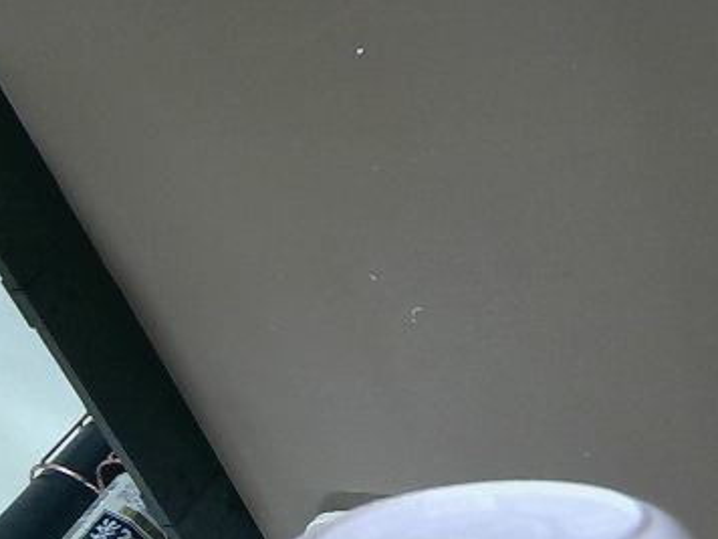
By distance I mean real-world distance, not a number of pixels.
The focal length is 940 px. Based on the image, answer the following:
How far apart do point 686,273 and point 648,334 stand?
0.038 m

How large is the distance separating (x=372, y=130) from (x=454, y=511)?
0.314m

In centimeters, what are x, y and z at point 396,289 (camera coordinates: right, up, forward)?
(1.8, -1.0, 44.8)

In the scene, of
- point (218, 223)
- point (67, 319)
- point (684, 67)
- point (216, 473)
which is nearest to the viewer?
point (684, 67)

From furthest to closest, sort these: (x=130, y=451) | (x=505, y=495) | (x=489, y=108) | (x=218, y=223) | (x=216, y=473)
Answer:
(x=216, y=473)
(x=130, y=451)
(x=218, y=223)
(x=489, y=108)
(x=505, y=495)

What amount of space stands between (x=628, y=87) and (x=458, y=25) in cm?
6.7

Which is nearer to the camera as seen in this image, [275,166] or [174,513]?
[275,166]

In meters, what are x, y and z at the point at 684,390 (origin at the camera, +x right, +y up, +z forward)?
(0.143, -0.053, 0.403)

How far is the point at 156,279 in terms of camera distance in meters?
0.529

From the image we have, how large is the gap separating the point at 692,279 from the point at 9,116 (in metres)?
0.348

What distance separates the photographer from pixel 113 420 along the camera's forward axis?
0.555 metres

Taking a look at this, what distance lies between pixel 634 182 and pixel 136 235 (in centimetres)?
27.6

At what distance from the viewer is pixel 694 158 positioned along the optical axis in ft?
1.101

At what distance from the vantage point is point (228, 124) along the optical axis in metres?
0.433

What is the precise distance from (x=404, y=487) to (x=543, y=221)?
221 mm

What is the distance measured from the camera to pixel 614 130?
1.128 feet

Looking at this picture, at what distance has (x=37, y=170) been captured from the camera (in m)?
0.509

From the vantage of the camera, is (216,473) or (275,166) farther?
(216,473)

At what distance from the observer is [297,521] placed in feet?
2.026

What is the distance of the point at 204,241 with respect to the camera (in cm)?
49.0

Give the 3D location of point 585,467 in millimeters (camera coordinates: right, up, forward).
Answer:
(113, -99, 462)

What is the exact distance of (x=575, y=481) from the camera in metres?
0.473

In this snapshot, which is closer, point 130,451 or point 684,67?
point 684,67
